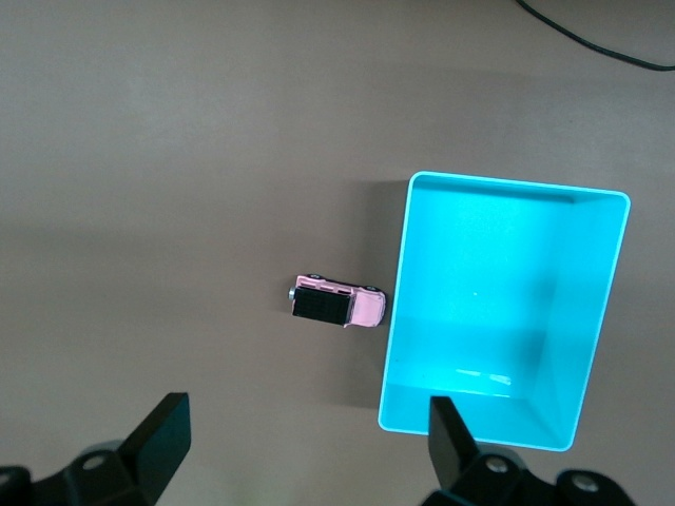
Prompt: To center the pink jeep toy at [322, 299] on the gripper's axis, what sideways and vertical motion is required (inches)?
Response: The gripper should go 0.3in to the left and 1.4in down.

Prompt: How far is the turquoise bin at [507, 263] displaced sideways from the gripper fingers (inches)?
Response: 9.2in to the right or so.

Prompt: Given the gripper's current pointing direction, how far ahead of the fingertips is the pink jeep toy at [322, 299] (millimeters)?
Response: 343mm.

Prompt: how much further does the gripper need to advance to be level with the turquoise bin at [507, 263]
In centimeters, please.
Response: Approximately 36.8cm.

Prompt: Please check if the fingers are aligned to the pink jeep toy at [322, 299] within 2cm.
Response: No

